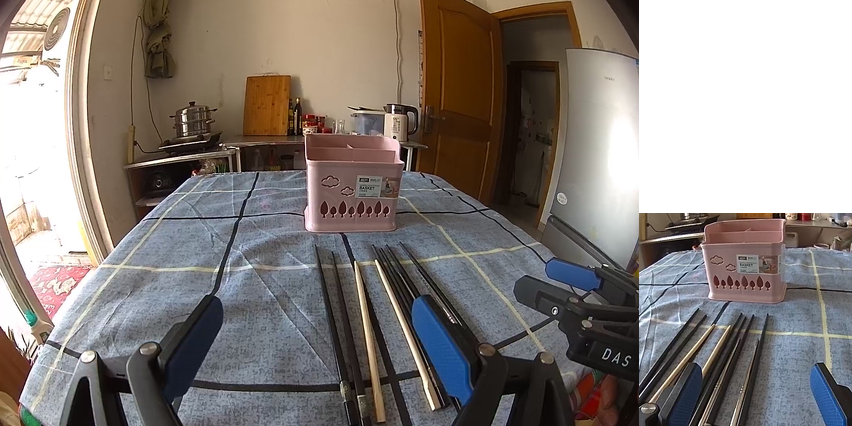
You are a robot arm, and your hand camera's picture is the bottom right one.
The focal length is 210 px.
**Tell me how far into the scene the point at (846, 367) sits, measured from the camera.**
21.9cm

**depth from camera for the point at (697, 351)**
27.0cm

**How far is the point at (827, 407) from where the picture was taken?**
8.5cm

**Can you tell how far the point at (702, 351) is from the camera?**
26.9cm

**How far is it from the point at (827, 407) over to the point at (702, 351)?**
20.6cm

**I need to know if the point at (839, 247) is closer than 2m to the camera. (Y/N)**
Y

